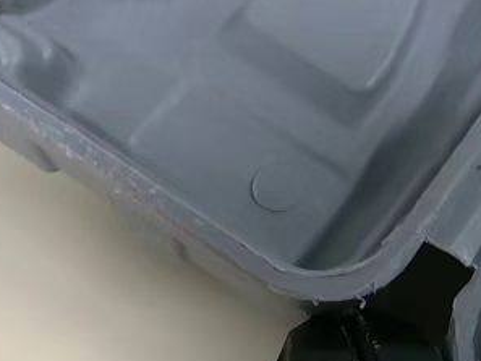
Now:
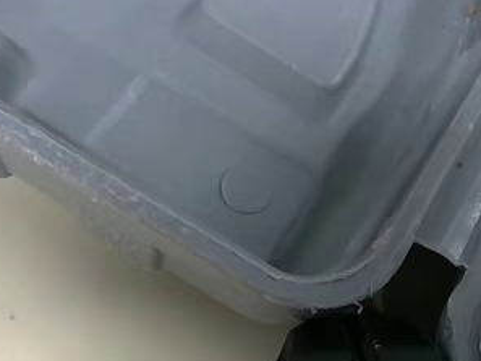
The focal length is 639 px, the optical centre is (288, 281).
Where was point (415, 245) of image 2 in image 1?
moved
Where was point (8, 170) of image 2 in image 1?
moved
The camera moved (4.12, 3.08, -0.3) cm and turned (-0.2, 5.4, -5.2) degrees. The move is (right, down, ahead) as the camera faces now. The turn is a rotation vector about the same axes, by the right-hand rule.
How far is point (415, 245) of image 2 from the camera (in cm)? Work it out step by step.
Same point in image 1: it moved, so can't triangulate
Estimated depth ≈ 8.6 cm
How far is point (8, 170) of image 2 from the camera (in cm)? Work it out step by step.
Same point in image 1: it moved, so can't triangulate
Estimated depth ≈ 9.0 cm
